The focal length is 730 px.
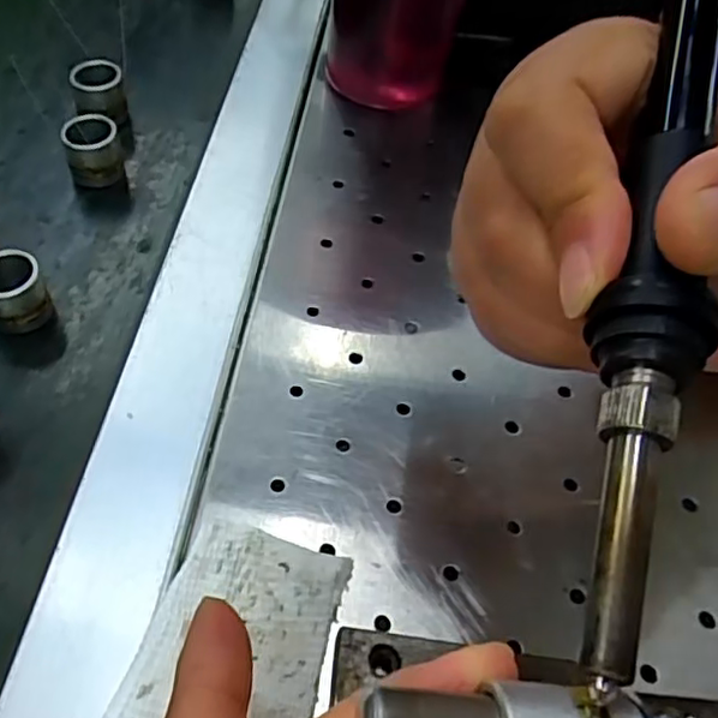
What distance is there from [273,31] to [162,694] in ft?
1.153

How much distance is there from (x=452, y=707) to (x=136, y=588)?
0.126 metres

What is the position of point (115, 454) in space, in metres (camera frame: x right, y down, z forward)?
(-0.084, 0.033, 0.239)

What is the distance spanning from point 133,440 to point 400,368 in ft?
0.334

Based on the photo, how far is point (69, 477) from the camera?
23.7 cm

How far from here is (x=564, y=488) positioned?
25.7 centimetres

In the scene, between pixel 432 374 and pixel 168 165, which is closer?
pixel 432 374

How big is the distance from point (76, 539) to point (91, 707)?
5.1 cm

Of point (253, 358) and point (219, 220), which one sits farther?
point (219, 220)

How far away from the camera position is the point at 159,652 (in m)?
0.197

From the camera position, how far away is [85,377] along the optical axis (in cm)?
26.5

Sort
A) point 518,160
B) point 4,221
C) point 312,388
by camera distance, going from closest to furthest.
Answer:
point 518,160 < point 312,388 < point 4,221

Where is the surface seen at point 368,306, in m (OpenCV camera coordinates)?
(0.002, -0.020, 0.293)

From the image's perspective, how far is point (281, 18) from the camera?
0.419 meters

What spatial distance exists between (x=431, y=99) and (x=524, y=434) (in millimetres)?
198

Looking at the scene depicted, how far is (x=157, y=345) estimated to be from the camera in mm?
267

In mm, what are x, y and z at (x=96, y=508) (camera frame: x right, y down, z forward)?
(-86, 49, 227)

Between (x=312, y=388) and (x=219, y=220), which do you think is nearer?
(x=312, y=388)

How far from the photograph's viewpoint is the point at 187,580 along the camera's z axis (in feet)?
0.692

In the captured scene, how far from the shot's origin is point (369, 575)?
22.8cm

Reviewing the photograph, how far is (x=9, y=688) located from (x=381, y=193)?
0.246 meters

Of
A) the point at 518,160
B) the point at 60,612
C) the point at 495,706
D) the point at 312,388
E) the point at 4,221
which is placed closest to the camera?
the point at 495,706

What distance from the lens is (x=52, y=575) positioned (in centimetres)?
21.4
